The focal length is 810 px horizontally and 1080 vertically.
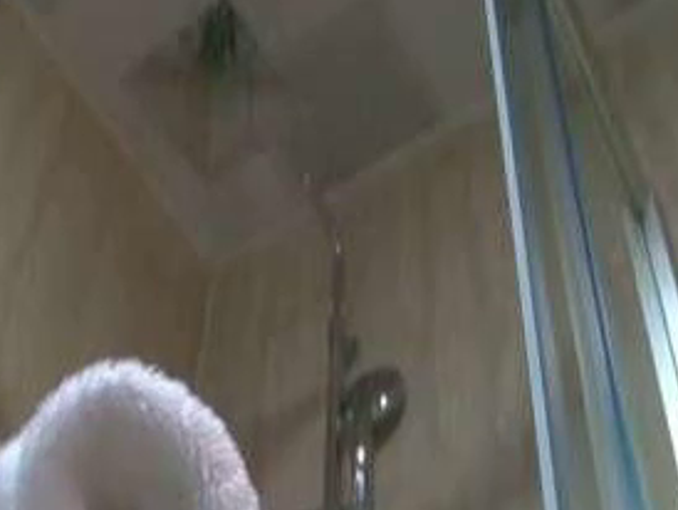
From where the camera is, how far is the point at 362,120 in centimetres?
156.2

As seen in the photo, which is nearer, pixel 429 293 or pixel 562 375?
pixel 562 375

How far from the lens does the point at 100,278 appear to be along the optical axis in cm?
140.3

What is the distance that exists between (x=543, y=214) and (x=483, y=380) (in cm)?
51.1

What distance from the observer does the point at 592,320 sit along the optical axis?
2.299 ft

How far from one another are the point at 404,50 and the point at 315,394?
48.1cm

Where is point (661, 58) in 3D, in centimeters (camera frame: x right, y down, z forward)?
(48.8, -22.8, 140.4)

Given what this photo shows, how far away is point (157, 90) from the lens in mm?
1252

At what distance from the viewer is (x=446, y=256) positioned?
139.7 centimetres

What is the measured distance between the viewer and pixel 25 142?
1357 millimetres

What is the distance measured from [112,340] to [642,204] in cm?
82.9

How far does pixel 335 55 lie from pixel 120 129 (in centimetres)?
43.1

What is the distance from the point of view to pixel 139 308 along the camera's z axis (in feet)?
4.816

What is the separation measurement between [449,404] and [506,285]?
0.527 feet

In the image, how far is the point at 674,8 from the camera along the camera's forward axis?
1.441 meters

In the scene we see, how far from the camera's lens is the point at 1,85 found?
52.91 inches

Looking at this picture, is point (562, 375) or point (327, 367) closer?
point (562, 375)

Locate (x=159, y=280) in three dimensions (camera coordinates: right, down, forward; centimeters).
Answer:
(-35.4, 3.8, 154.5)

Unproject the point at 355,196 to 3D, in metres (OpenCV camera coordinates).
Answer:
(0.021, -0.084, 1.616)

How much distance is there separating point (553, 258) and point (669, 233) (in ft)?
1.850
